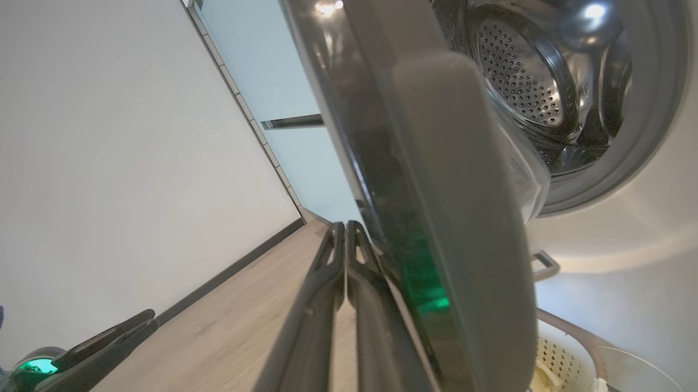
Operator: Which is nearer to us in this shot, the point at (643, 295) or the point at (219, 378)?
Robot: the point at (643, 295)
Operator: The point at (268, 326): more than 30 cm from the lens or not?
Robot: yes
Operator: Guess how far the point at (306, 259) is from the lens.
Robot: about 101.9 cm
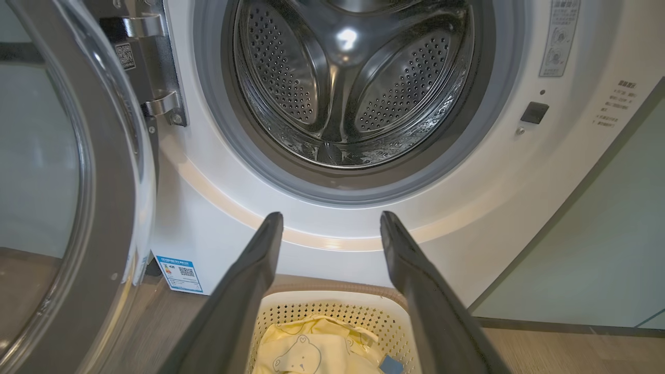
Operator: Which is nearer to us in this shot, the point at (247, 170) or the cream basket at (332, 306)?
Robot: the point at (247, 170)
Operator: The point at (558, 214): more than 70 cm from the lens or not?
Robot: no
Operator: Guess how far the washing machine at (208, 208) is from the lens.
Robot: about 36.1 cm
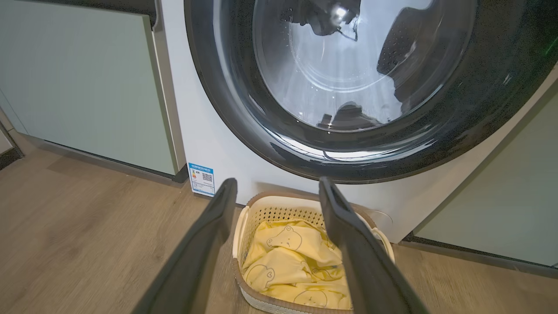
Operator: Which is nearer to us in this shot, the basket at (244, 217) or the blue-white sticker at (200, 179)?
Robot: the basket
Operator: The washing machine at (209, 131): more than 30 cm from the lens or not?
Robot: yes
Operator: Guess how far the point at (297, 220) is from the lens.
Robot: about 52.8 cm
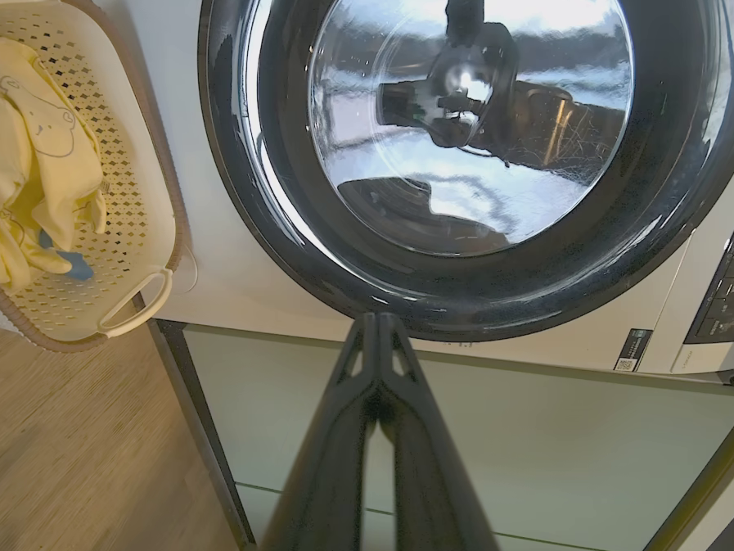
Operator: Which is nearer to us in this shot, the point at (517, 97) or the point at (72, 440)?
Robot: the point at (517, 97)
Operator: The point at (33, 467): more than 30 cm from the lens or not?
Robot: yes
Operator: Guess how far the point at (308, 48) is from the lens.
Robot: about 38.0 cm
